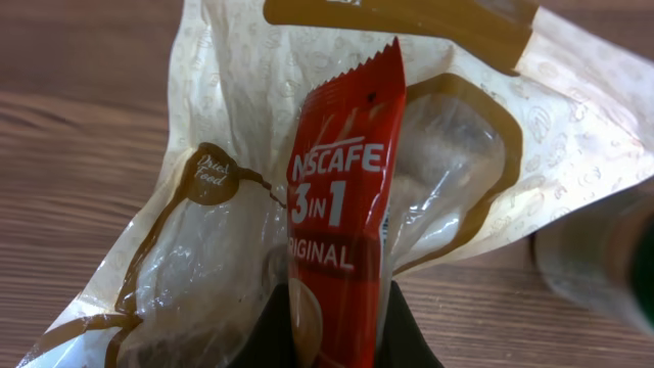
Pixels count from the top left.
Pixel (306, 283) appears at a camera distance of 0.07 meters.
The estimated depth of pixel (463, 51) from the camera is 0.19 meters.
Between pixel (263, 75) and pixel (308, 325), the nearer to the camera turns out to be pixel (308, 325).
Measured from the camera, pixel (417, 319) is 0.19 meters away.
The estimated distance from pixel (263, 75) to pixel (83, 50) is 0.10 meters.
